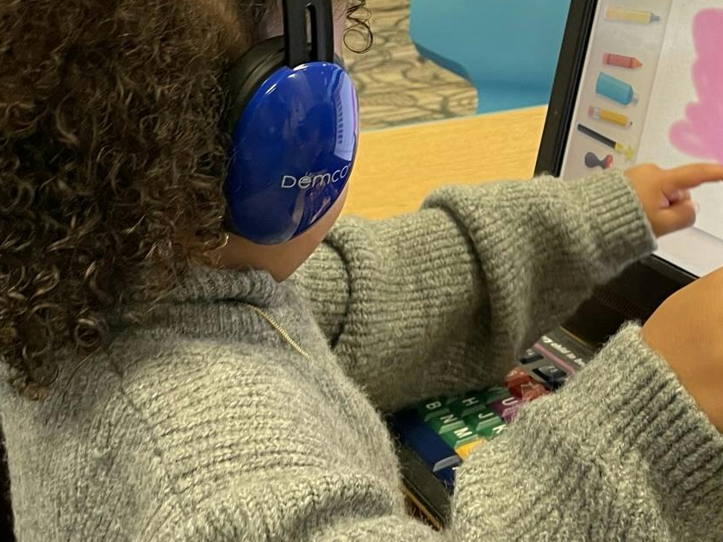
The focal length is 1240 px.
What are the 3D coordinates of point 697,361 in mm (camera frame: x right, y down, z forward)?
(127, 35, 464)

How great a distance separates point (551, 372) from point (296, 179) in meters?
0.39

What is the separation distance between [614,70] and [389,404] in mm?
282

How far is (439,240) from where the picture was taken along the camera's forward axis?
2.83 ft

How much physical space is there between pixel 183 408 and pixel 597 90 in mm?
487

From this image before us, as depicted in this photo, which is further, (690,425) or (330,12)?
(330,12)

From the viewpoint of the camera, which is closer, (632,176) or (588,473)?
(588,473)

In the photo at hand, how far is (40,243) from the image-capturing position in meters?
0.51

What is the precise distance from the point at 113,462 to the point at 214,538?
0.07m

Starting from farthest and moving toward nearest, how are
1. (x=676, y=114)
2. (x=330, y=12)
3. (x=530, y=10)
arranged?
(x=530, y=10), (x=676, y=114), (x=330, y=12)

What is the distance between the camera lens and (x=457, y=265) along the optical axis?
85 cm

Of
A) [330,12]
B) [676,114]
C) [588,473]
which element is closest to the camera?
[588,473]

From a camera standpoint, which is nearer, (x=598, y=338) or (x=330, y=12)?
(x=330, y=12)

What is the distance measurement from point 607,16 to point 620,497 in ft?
1.67

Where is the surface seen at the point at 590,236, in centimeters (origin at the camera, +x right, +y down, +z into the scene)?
(15, -2, 82)

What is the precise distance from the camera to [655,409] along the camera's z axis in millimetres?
453

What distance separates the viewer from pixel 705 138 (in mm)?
786

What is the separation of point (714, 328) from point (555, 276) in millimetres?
384

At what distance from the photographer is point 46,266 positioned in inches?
20.2

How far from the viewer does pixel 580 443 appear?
0.45m

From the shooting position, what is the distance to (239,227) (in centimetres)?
55

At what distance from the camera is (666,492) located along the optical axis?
0.45 meters

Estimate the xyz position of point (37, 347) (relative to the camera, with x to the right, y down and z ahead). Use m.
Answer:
(-0.13, 0.03, 0.53)
